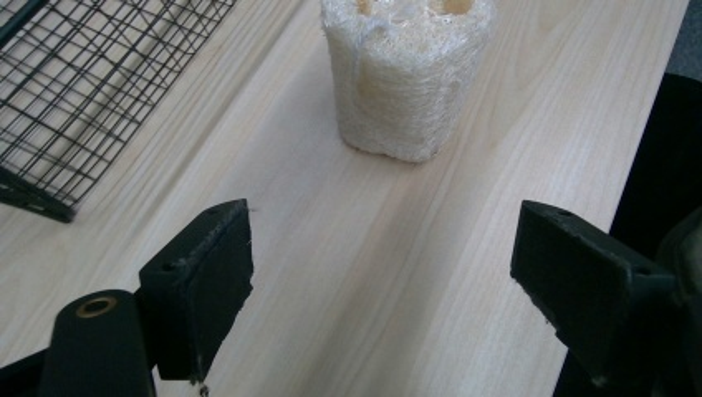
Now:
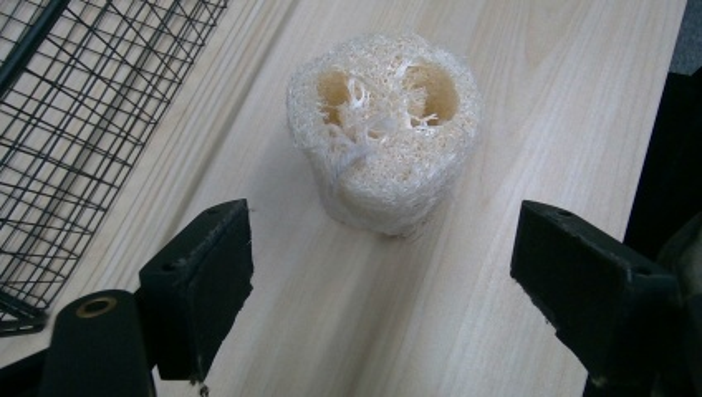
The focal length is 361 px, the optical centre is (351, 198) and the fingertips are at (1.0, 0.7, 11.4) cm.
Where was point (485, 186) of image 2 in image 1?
[493, 131]
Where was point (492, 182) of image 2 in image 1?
[500, 129]
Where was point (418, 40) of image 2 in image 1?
out of view
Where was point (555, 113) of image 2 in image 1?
[564, 73]
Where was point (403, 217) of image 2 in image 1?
[415, 116]
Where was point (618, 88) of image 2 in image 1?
[623, 60]
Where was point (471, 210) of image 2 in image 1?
[478, 152]
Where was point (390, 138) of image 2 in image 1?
[410, 23]
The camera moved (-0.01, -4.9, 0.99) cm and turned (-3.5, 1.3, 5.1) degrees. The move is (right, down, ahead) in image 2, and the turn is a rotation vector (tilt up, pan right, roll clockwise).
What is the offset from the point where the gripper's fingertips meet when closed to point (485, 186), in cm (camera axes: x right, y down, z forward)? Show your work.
In image 1: (493, 131)
Lens distortion: small
Without the rotation = (493, 131) rotated by (3.5, -1.3, -5.1) degrees = (478, 96)
Disparity in y = 96 - 186 = -90 px
Pixels from centre = 96 - 198 = -102 px
Depth = (focal length × move down - pixels from centre × move ahead) / disparity = (361 × (-4.9) - (-102) × 0.99) / (-90) = (-1768.9 - (-100.98)) / (-90) = -1667.92 / (-90) = 18.5 cm
Right of the camera = (x - centre x) × depth / focal length = (485 - 351) × 18.5 / 361 = 6.9 cm
Down from the camera = (y - centre y) × depth / focal length = (186 - 198) × 18.5 / 361 = -0.6 cm
From the fingertips = (right, down, depth) - fingertips = (6.9, -0.6, 18.5) - (1.0, 0.7, 11.4) = (5.9, -1.3, 7.1) cm
Between the fingers? no
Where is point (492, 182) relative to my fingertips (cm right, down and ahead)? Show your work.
In image 1: (500, 129)
Lens distortion: small
Without the rotation = (500, 129) rotated by (3.5, -1.3, -5.1) degrees = (485, 94)
Disparity in y = 94 - 182 = -88 px
Pixels from centre = 94 - 198 = -104 px
Depth = (focal length × move down - pixels from centre × move ahead) / disparity = (361 × (-4.9) - (-104) × 0.99) / (-88) = (-1768.9 - (-102.96)) / (-88) = -1665.94 / (-88) = 18.9 cm
Right of the camera = (x - centre x) × depth / focal length = (492 - 351) × 18.9 / 361 = 7.4 cm
Down from the camera = (y - centre y) × depth / focal length = (182 - 198) × 18.9 / 361 = -0.8 cm
From the fingertips = (right, down, depth) - fingertips = (7.4, -0.8, 18.9) - (1.0, 0.7, 11.4) = (6.4, -1.5, 7.5) cm
Between the fingers? no
